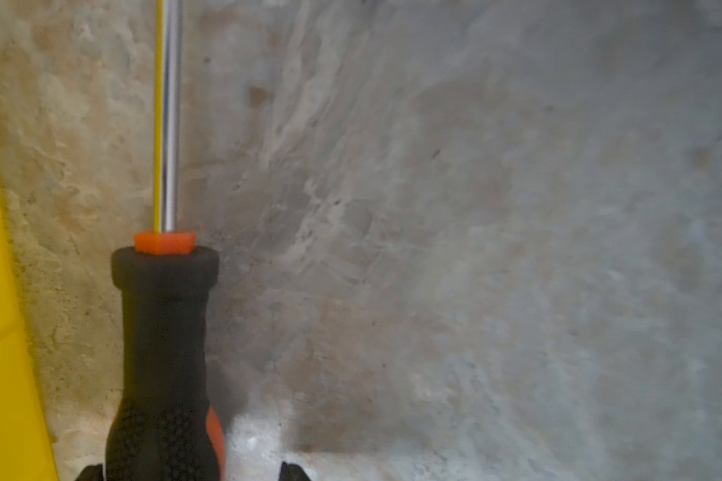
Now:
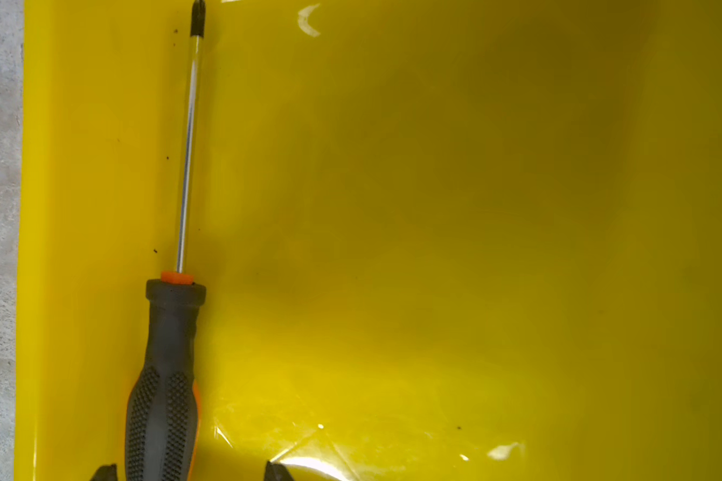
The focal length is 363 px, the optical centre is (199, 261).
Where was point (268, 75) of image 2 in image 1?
out of view
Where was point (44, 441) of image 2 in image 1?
out of view
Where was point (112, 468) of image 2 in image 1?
on the gripper
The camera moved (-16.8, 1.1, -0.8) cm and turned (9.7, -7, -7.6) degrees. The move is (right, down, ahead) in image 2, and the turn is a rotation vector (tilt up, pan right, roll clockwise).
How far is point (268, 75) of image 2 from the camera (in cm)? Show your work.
In image 1: out of view, so can't triangulate
Estimated depth ≈ 13.8 cm
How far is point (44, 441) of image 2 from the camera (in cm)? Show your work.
In image 1: out of view, so can't triangulate
Estimated depth ≈ 12.5 cm
